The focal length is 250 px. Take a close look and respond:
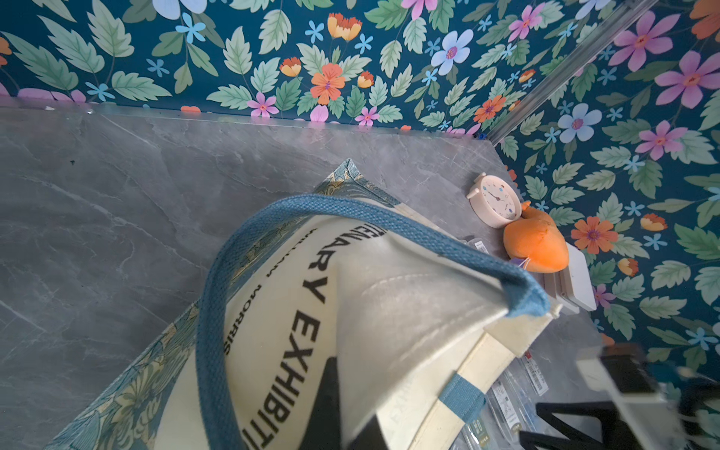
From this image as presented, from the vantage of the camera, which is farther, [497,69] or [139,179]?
[497,69]

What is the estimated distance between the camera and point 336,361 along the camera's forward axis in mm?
86

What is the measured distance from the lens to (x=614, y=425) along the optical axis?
0.793 feet

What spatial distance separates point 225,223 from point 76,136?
0.247 meters

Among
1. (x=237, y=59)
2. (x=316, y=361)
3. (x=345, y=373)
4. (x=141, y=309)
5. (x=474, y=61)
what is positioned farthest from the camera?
(x=474, y=61)

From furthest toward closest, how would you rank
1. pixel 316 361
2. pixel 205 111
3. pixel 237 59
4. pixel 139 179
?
1. pixel 205 111
2. pixel 237 59
3. pixel 139 179
4. pixel 316 361

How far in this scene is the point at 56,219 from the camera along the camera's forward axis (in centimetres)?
32.1

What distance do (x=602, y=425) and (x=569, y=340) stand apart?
14.56 inches

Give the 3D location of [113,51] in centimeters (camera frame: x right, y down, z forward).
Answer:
(-34.0, -23.9, 36.4)

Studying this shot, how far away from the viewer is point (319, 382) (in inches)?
3.12

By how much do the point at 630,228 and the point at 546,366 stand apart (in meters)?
0.385

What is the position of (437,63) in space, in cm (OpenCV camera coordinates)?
(19.5, -33.2, 54.4)

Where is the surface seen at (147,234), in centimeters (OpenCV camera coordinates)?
(-27.9, 1.0, 35.1)

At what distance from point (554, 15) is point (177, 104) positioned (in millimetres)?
774

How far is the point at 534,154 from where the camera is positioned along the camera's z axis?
74.3cm

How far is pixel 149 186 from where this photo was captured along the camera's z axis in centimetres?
38.0

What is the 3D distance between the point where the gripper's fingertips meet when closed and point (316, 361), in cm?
1.4

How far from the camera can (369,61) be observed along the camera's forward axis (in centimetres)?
49.7

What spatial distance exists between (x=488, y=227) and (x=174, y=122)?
0.694 meters

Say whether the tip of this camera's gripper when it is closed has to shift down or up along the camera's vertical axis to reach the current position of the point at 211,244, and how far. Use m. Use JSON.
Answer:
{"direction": "up", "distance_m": 0.026}

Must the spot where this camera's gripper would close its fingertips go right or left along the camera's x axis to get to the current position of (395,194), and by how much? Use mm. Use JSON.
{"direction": "right", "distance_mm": 105}

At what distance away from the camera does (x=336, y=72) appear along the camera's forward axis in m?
0.493

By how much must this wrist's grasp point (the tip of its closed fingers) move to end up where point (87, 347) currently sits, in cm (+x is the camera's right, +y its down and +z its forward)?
(-29.2, 7.6, 18.6)

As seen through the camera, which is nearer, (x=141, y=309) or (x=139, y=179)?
(x=141, y=309)

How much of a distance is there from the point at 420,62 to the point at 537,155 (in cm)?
47.1

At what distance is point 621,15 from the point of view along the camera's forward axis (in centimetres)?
55.8
